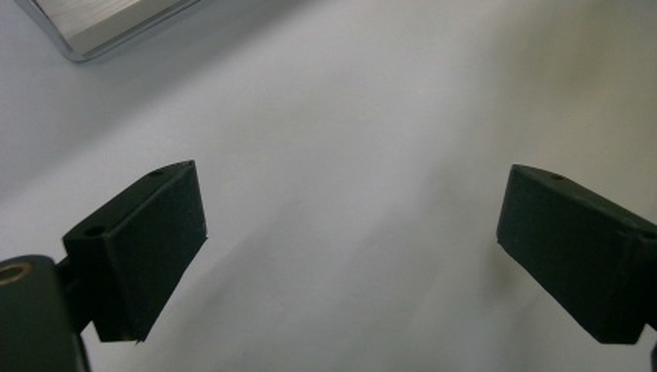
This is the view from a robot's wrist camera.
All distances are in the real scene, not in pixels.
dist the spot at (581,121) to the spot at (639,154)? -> 24 millimeters
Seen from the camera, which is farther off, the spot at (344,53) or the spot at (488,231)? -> The spot at (344,53)
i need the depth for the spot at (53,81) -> 158 millimeters
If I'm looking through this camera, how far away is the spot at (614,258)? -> 65 millimeters
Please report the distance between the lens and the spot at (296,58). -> 161 millimeters
